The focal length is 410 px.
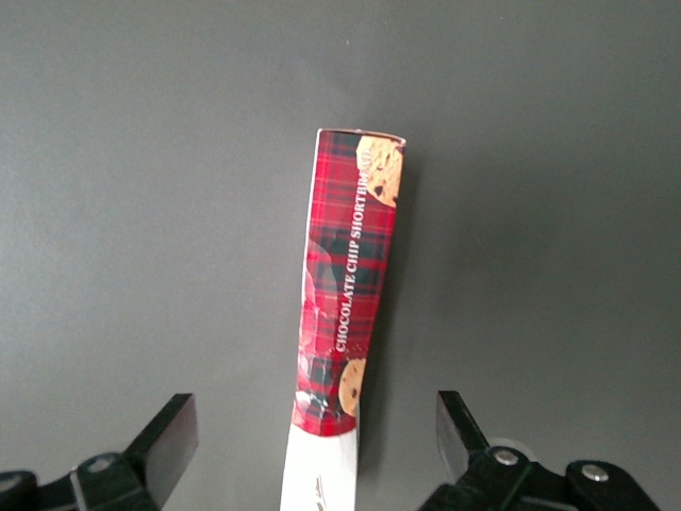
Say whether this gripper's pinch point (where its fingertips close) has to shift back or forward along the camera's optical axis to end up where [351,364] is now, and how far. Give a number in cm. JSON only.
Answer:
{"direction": "forward", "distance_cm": 4.8}

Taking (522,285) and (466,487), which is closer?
(466,487)

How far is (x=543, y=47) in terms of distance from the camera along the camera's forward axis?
0.869 ft

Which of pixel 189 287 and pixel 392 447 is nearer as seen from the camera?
pixel 189 287

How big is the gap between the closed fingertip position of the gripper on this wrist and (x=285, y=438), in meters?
0.17

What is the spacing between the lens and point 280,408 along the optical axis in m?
0.30

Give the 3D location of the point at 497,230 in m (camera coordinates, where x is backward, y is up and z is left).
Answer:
(-0.284, 0.021, -0.106)

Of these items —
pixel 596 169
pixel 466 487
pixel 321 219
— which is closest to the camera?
pixel 466 487

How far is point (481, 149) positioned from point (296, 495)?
0.24 meters

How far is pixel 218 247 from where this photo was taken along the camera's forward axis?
281 mm

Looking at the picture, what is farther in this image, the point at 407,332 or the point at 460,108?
the point at 407,332

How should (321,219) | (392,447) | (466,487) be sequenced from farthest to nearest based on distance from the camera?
1. (392,447)
2. (321,219)
3. (466,487)

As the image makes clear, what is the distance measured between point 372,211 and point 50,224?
225 mm

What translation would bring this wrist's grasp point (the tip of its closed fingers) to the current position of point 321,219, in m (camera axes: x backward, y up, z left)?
(-0.032, 0.072, -0.002)

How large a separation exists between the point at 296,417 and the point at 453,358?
12.9 centimetres

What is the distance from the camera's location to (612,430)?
1.024ft

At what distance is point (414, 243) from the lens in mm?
284

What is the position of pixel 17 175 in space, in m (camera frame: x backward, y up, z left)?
(-0.269, 0.056, 0.214)

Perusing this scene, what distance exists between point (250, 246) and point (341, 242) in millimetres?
104

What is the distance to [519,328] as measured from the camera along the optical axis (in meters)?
0.30

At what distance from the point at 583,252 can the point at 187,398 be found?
0.891ft

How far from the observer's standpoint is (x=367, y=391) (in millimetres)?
302

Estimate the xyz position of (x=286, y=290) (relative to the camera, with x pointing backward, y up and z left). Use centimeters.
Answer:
(-28.7, -2.0, 4.0)

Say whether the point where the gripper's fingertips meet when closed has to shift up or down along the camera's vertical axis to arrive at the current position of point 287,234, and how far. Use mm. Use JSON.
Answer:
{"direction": "up", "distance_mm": 70}

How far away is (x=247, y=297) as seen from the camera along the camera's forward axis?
0.29 meters

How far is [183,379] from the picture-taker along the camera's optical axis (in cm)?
29.6

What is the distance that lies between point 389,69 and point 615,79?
0.15 metres
